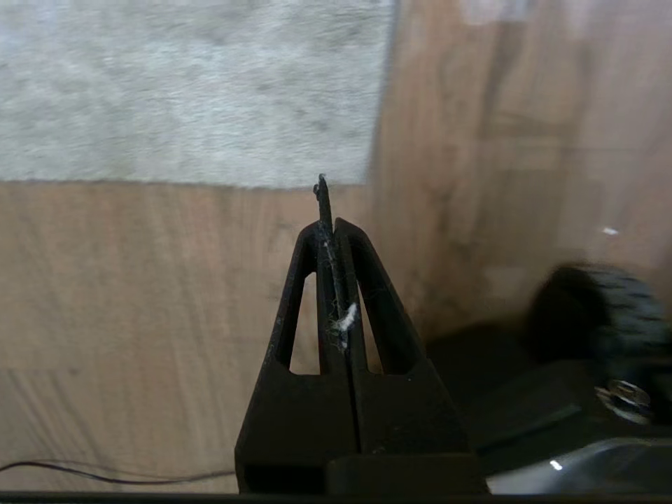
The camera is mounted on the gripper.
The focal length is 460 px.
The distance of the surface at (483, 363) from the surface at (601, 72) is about 32 cm.
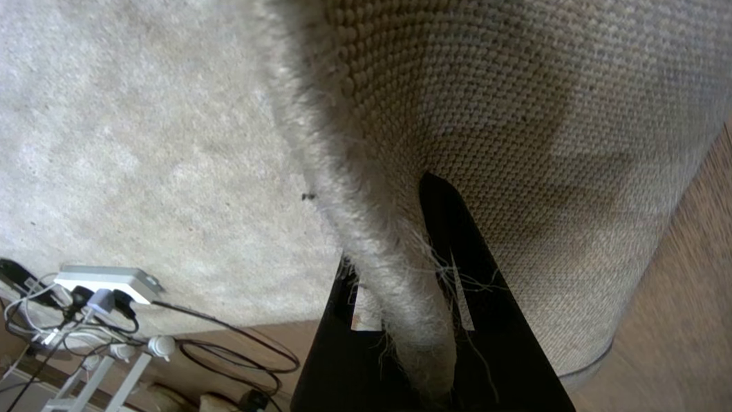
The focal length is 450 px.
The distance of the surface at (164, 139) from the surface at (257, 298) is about 33 cm.
